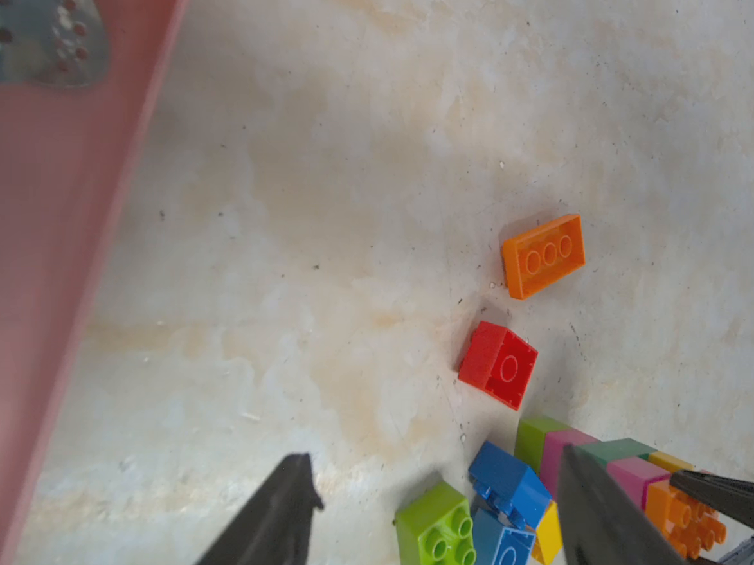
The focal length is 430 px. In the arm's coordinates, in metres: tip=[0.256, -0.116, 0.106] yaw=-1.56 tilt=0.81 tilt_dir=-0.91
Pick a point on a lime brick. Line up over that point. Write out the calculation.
Lime brick: pixel (434, 522)
Going straight down, the gripper lands at: (269, 359)
Error right in the image ≈ 0.069 m
Error up in the image ≈ -0.080 m
Image right, in the arm's axes = (cos(yaw), sin(yaw)) = (cos(-1.56), sin(-1.56)) = (0.011, -1.000)
Image up, in the arm's axes = (-sin(yaw), cos(yaw)) = (1.000, 0.011)
Move = error right × image right + error up × image up = 0.069 × (0.011, -1.000) + (-0.080) × (1.000, 0.011) = (-0.079, -0.070) m
Target = tip + move = (0.256, -0.116) + (-0.079, -0.070) = (0.177, -0.186) m
Length of the move = √((-0.079)² + (-0.070)²) = 0.106 m
Lined up before moving (within 0.02 m)? 0.106 ≥ 0.02, so no
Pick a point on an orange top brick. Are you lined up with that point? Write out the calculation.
Orange top brick: pixel (542, 254)
Going straight down, the gripper lands at: (269, 359)
Error right in the image ≈ 0.151 m
Error up in the image ≈ 0.031 m
Image right, in the arm's axes = (cos(yaw), sin(yaw)) = (cos(-1.56), sin(-1.56)) = (0.011, -1.000)
Image up, in the arm's axes = (-sin(yaw), cos(yaw)) = (1.000, 0.011)
Move = error right × image right + error up × image up = 0.151 × (0.011, -1.000) + 0.031 × (1.000, 0.011) = (0.033, -0.151) m
Target = tip + move = (0.256, -0.116) + (0.033, -0.151) = (0.289, -0.267) m
Length of the move = √(0.033² + (-0.151)²) = 0.155 m
Lined up (within 0.02 m)? 0.155 ≥ 0.02, so no
